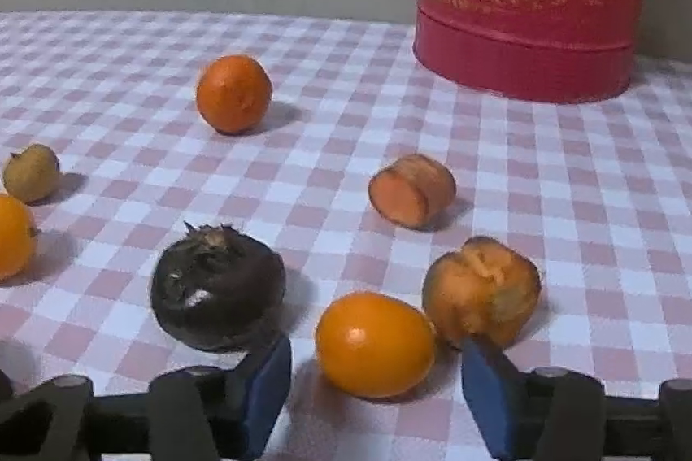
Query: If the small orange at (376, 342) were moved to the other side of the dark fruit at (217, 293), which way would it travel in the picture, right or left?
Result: Left.
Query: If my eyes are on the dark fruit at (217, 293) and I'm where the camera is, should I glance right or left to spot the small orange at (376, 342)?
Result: Right.
